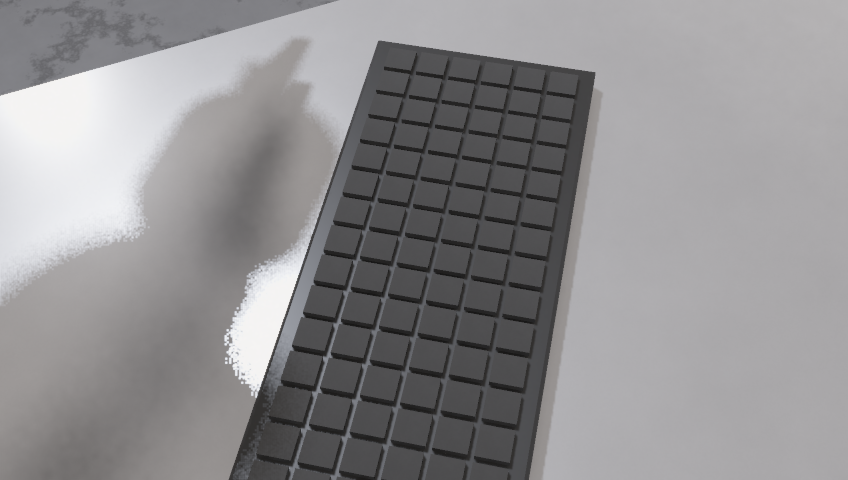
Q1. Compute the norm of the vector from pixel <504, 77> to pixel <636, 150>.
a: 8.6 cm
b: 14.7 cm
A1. a

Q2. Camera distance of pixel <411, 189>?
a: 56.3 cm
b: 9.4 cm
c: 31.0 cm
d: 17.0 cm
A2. a

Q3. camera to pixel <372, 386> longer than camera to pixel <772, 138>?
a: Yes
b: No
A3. b

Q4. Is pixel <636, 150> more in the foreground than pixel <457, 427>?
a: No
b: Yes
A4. a

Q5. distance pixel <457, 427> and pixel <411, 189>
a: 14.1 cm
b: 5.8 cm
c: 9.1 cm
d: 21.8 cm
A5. a

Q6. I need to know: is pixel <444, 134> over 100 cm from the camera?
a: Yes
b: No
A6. b

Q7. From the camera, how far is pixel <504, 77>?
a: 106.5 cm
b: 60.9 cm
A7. b

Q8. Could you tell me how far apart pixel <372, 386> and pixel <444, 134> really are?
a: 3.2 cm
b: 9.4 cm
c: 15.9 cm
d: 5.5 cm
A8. c

